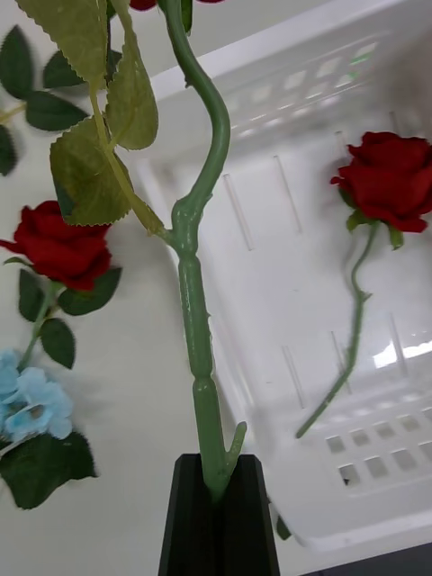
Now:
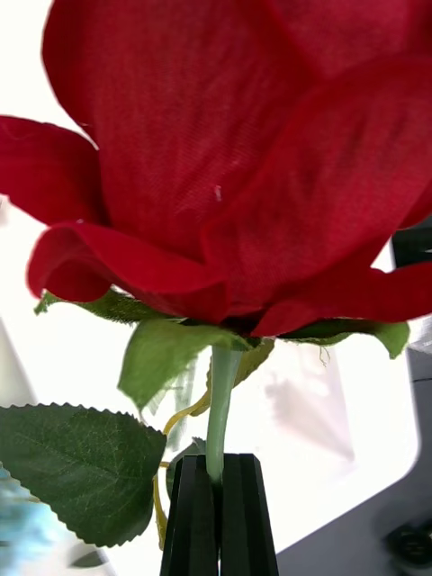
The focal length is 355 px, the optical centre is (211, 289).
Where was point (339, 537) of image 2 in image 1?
out of view
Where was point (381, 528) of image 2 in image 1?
out of view
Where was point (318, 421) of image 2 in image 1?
out of view
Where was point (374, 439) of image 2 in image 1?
out of view
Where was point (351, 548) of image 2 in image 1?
out of view
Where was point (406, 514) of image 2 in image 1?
out of view
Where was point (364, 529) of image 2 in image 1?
out of view
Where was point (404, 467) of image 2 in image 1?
out of view
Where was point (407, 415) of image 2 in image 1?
out of view
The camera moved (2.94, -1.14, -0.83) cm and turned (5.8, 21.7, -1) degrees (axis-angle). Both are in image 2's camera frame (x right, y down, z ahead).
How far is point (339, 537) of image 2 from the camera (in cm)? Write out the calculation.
Match in image 1: out of view, so can't triangulate
Estimated depth: about 150.6 cm
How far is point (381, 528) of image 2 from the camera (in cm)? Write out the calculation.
Match in image 1: out of view, so can't triangulate
Estimated depth: about 157.4 cm
